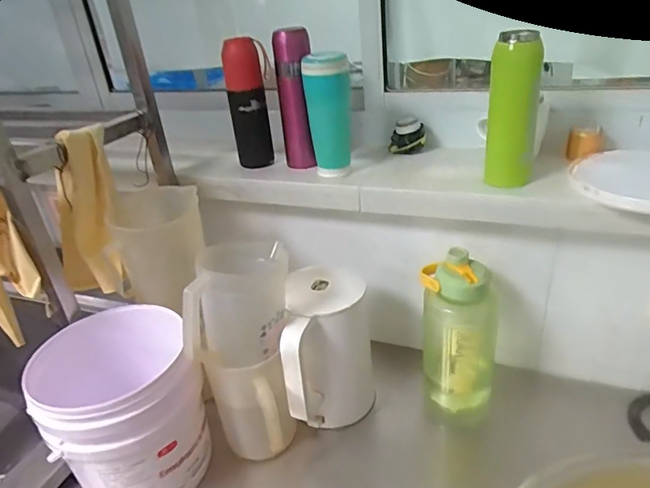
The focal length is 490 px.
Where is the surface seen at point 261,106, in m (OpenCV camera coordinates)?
(-0.116, -0.253, 0.892)

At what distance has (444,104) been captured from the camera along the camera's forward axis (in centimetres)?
90.4

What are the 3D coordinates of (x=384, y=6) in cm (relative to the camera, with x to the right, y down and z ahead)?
(10.5, -42.0, 86.3)

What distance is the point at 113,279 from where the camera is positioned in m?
0.758

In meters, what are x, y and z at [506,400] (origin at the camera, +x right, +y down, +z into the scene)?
(0.308, 0.265, 0.824)

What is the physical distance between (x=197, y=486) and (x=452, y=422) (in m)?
0.426

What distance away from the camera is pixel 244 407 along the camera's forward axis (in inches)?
28.00

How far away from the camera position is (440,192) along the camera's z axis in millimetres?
747

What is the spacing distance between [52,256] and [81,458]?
298 mm

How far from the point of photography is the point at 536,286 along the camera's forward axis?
80.8cm

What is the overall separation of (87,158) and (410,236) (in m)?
0.584

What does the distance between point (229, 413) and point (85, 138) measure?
47.2 cm

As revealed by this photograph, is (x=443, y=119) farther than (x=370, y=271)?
No

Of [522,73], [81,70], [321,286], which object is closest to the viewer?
[522,73]

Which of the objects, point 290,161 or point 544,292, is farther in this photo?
point 290,161

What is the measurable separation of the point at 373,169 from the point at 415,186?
0.330ft

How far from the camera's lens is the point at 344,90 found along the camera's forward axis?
31.16 inches

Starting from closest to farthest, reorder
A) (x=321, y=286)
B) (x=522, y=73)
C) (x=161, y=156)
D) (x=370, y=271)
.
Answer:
(x=522, y=73), (x=321, y=286), (x=161, y=156), (x=370, y=271)

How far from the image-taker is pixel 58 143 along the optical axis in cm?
72.0

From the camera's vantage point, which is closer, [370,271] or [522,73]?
[522,73]

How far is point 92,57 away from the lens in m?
1.260

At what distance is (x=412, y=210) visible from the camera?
777 mm

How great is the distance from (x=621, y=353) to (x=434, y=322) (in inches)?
12.93
